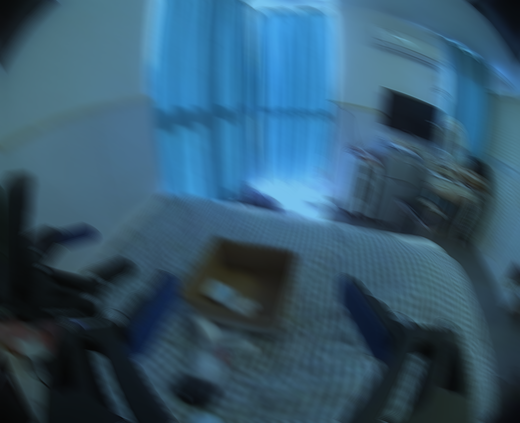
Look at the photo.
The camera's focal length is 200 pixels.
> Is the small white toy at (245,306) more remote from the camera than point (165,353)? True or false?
True.
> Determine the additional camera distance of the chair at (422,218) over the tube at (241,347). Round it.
85 centimeters.
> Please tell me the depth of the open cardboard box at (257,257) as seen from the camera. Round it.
51 centimeters.
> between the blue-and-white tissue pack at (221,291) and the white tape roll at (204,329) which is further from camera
The blue-and-white tissue pack.
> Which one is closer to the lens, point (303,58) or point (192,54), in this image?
Point (192,54).
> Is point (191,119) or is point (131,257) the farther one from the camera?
Point (191,119).
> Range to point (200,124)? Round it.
130 centimeters.
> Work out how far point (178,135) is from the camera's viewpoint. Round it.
116 centimeters.
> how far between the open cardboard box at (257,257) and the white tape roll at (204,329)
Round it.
23 centimeters.
